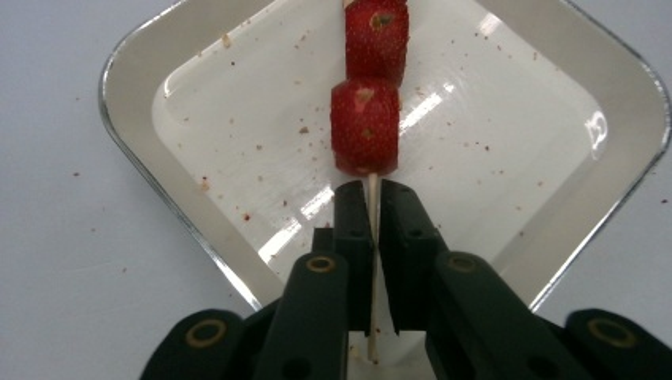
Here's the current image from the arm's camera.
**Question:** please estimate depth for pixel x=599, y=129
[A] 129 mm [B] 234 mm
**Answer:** [A] 129 mm

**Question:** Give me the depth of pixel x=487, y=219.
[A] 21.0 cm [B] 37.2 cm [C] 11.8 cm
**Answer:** [C] 11.8 cm

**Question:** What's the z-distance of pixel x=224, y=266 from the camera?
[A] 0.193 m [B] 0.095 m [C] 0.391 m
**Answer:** [B] 0.095 m

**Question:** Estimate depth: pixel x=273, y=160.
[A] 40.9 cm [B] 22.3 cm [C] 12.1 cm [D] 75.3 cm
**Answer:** [C] 12.1 cm

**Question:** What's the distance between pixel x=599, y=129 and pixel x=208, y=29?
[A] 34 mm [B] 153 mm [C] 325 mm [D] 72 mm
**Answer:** [B] 153 mm

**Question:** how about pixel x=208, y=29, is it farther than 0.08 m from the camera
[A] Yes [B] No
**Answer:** [A] Yes

